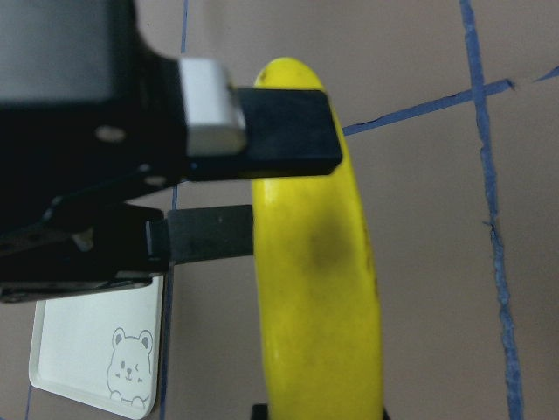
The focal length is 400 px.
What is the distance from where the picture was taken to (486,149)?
1.052ft

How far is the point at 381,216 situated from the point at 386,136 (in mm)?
75

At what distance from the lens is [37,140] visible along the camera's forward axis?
0.070 m

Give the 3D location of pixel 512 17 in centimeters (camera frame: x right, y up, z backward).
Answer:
(18.7, 15.4, -32.5)

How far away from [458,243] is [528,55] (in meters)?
0.155

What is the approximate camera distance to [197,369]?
0.479 metres

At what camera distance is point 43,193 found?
0.268 feet

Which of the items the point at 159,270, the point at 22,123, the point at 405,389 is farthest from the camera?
the point at 405,389

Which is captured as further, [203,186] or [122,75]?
[203,186]

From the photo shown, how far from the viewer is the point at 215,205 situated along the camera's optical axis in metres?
0.512

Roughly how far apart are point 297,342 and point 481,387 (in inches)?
9.79

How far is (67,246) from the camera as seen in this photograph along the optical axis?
0.474 feet

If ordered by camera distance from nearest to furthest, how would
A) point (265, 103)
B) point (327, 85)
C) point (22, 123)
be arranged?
1. point (22, 123)
2. point (265, 103)
3. point (327, 85)

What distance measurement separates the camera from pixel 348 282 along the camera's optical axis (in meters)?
0.117

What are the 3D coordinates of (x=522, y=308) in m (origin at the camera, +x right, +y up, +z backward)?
(0.172, -0.071, -0.287)

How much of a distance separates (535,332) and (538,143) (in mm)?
135

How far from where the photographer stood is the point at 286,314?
114mm

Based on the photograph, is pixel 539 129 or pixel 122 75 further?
pixel 539 129

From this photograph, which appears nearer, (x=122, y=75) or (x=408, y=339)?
(x=122, y=75)

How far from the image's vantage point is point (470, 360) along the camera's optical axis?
0.988ft

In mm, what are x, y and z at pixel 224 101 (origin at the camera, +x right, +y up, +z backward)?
(-12, 23, -86)

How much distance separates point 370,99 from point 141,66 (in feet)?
1.148

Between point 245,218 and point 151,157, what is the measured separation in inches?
4.24
